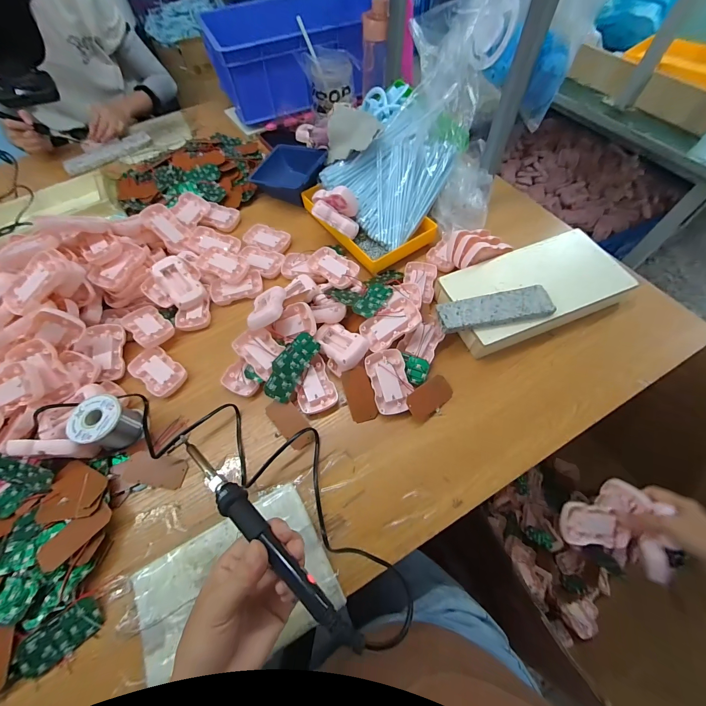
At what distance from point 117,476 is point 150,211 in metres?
0.444

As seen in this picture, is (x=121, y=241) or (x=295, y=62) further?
(x=295, y=62)

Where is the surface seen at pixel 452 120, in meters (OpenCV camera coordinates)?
(0.176, -0.412, 0.553)

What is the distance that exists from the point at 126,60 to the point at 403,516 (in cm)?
129.8

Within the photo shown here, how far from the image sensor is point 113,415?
1.280 feet

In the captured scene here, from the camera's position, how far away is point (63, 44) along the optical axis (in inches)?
29.66

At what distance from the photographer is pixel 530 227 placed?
1.996 ft

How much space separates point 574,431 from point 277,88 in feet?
3.018

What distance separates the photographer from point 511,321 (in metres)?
0.443

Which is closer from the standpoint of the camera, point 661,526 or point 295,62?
point 661,526

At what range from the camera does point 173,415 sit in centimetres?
45.0

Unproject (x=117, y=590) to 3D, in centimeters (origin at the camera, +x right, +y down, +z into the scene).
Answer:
(-26.2, 26.3, 34.6)

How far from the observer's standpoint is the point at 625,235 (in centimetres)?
104.7

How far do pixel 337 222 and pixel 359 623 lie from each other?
0.583 metres

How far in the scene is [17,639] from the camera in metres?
0.318

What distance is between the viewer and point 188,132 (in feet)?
2.756

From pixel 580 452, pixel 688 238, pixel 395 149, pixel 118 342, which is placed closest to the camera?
pixel 118 342

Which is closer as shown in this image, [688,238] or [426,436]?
[426,436]

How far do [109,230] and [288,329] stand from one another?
1.145 ft

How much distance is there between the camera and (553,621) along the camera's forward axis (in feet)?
2.734

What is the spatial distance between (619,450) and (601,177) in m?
0.952

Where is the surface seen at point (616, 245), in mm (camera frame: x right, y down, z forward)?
(895, -367, 1059)

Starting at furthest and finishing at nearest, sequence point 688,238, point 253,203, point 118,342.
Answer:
1. point 688,238
2. point 253,203
3. point 118,342
